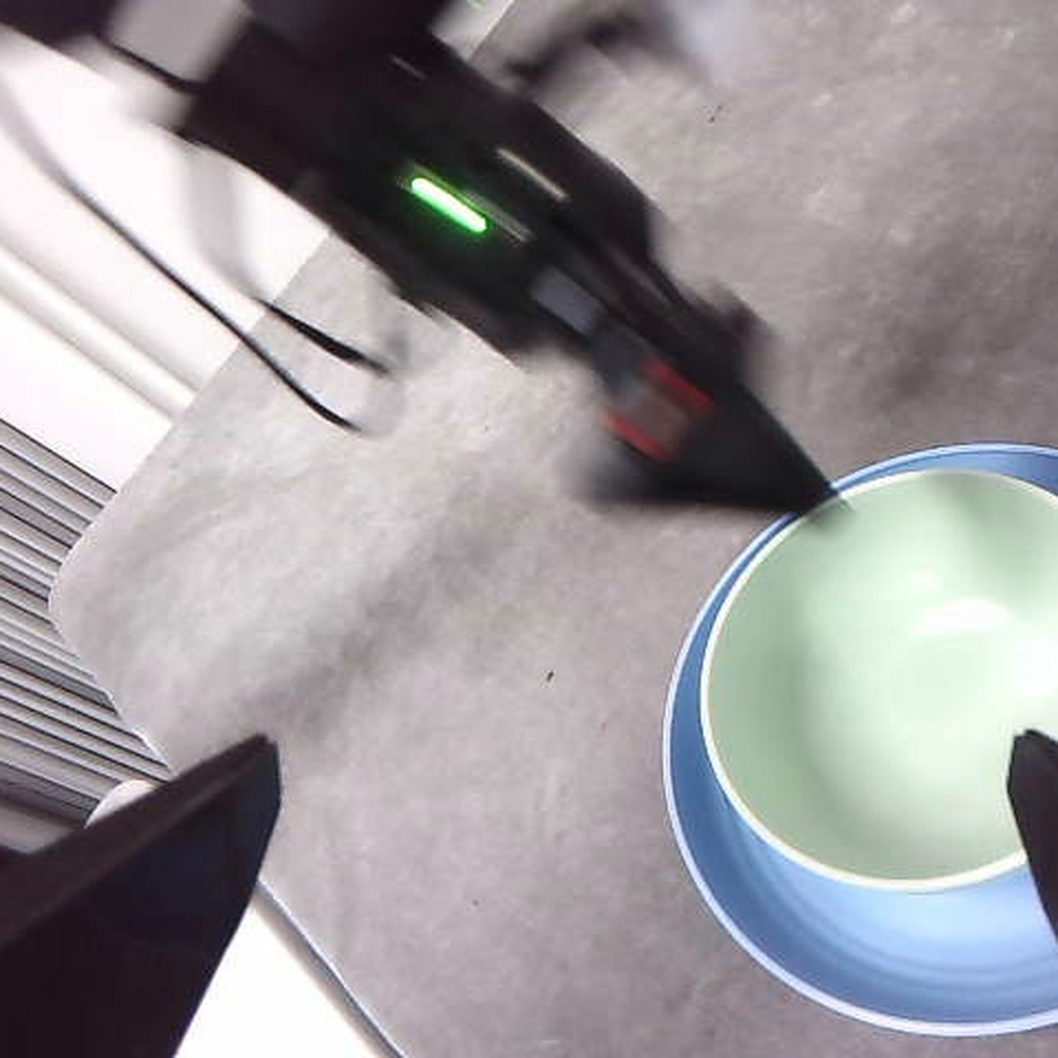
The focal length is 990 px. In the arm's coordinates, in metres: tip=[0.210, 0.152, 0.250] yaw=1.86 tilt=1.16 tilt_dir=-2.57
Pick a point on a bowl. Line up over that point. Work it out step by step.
Bowl: pixel (926, 675)
Spot straight below the gripper: below the picture
Error right in the picture ≈ -0.014 m
Error up in the picture ≈ 0.129 m
Picture right, in the arm's axes = (cos(yaw), sin(yaw)) = (cos(1.86), sin(1.86)) = (-0.285, 0.958)
Picture up, in the arm's axes = (-sin(yaw), cos(yaw)) = (-0.958, -0.285)
Move = error right × picture right + error up × picture up = -0.014 × (-0.285, 0.958) + 0.129 × (-0.958, -0.285) = (-0.120, -0.050) m
New position = tip + move = (0.210, 0.152) + (-0.120, -0.050) = (0.090, 0.102) m
Length of the move = √((-0.120)² + (-0.050)²) = 0.130 m
Already lined up (within 0.02 m)? 0.130 ≥ 0.02, so no
